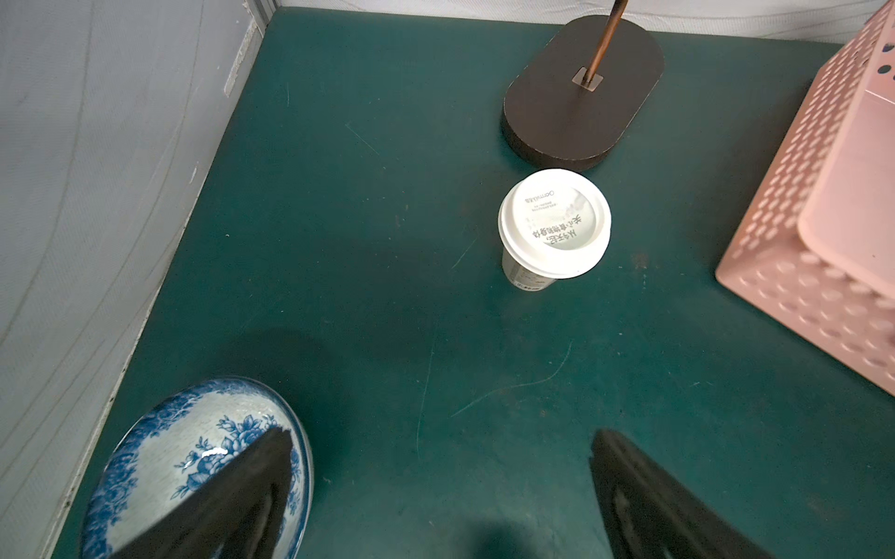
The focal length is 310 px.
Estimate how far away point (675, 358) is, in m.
0.24
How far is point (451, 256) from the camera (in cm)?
27.4
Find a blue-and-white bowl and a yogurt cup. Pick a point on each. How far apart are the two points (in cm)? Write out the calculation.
Blue-and-white bowl: at (203, 426), depth ≈ 20.7 cm
Yogurt cup: at (554, 218), depth ≈ 20.6 cm
Difference in the image plane ≈ 26.5 cm
Depth difference = 20.7 - 20.6 = 0.1 cm
Total distance = √(difference in the image plane² + depth difference²) = √(26.5² + 0.1²) = 26.5 cm
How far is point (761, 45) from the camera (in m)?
0.36
